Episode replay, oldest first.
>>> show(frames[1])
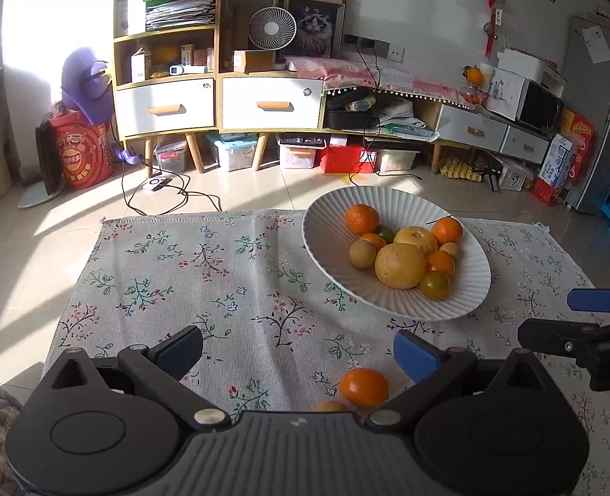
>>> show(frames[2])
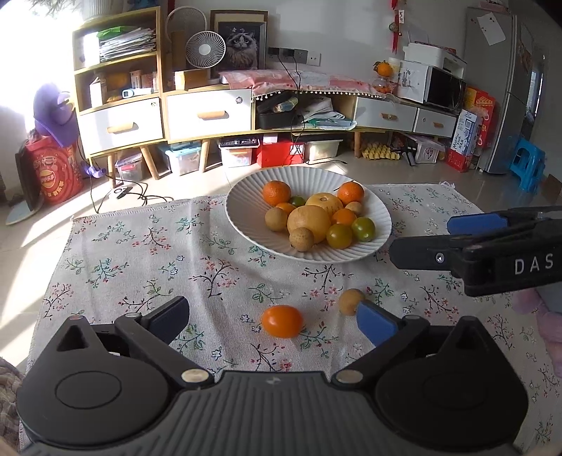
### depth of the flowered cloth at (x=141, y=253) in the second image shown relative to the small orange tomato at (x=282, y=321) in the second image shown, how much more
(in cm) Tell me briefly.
Roughly 7.2 centimetres.

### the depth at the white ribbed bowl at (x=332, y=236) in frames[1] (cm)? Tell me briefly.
About 31.0 centimetres.

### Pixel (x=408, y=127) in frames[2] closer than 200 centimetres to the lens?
yes

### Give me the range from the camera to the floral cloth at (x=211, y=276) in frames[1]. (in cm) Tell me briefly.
About 27.2 centimetres.

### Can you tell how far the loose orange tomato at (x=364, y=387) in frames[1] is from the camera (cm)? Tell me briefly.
18.8 centimetres or so.

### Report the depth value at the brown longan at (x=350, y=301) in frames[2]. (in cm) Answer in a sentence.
It's roughly 23.4 centimetres from the lens.

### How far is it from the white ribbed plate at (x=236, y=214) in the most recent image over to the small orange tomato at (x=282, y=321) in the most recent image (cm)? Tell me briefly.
Around 14.4 centimetres, point to point.

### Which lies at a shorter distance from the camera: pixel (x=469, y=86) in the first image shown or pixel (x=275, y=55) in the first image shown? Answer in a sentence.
I'd say pixel (x=275, y=55) in the first image shown.

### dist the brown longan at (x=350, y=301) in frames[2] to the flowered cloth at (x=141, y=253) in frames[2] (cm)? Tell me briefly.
Around 23.7 centimetres.

